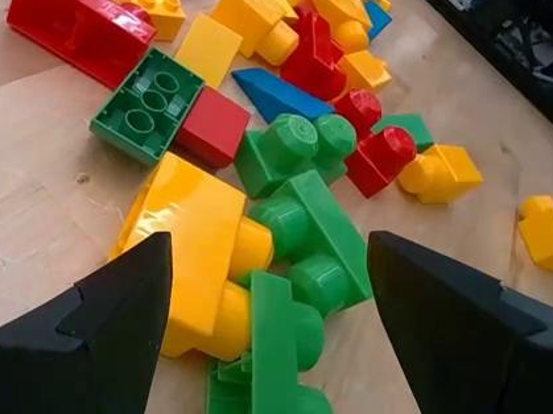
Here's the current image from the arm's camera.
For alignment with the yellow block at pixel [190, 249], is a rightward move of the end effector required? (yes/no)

No

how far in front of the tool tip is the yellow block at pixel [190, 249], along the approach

About 3.7 cm.

